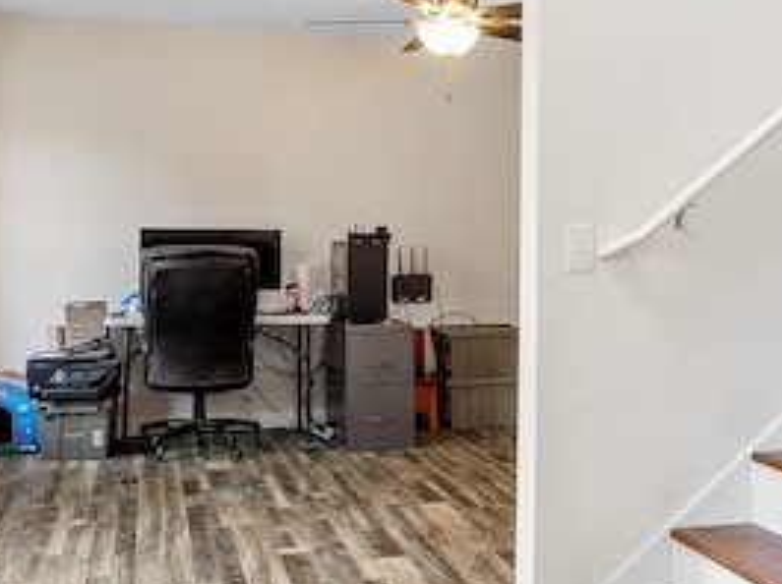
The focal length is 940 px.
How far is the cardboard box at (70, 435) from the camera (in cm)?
485.5
